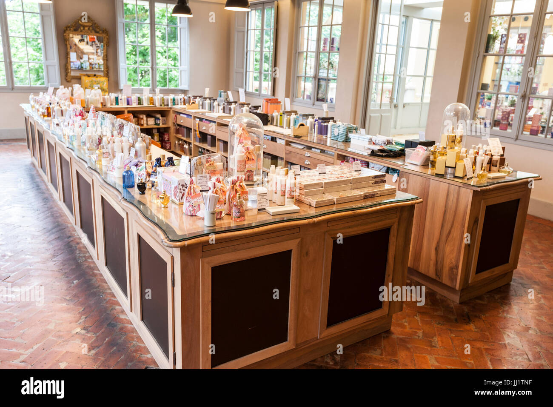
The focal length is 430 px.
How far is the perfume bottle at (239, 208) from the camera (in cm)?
268.8
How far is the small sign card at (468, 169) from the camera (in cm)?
403.9
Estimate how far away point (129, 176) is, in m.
3.330
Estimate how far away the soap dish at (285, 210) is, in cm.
283.2
